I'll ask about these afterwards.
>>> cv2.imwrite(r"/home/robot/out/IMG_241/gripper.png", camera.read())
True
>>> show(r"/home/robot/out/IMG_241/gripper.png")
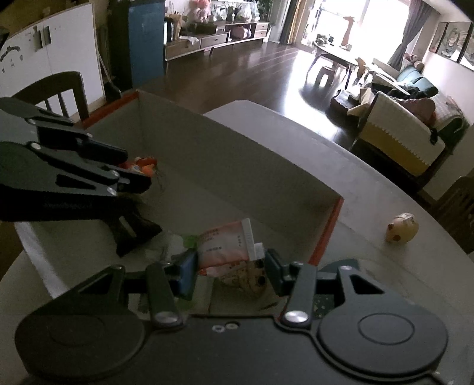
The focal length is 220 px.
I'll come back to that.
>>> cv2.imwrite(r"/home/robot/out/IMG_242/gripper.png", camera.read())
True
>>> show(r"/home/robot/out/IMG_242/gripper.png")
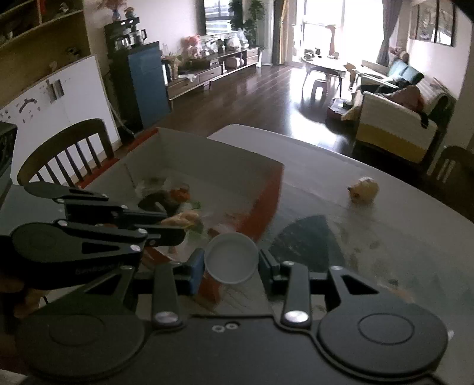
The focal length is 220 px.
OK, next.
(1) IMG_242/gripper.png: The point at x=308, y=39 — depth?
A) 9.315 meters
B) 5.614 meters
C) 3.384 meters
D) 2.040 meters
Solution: C
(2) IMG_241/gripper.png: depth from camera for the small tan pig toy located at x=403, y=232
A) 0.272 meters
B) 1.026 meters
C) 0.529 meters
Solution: A
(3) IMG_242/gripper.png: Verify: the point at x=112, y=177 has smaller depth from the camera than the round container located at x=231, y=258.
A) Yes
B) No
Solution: B
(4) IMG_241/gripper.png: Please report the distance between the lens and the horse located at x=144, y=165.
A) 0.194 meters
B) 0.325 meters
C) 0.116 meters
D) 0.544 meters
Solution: A
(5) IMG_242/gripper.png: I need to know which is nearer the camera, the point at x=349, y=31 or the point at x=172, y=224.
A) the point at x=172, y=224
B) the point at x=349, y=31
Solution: A
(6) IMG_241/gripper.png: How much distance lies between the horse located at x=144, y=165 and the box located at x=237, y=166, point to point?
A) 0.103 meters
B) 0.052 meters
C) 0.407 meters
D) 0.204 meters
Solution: A
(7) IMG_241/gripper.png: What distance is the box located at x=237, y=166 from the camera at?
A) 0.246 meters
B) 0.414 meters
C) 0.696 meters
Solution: A
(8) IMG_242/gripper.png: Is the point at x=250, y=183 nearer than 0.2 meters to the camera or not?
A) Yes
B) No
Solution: B
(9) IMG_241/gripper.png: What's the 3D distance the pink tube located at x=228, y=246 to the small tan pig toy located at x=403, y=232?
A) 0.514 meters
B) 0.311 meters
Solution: B
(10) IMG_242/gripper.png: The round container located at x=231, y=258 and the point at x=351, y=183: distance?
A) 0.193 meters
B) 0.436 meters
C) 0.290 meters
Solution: B
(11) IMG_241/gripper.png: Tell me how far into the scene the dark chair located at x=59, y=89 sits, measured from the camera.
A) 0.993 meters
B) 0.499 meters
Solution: B
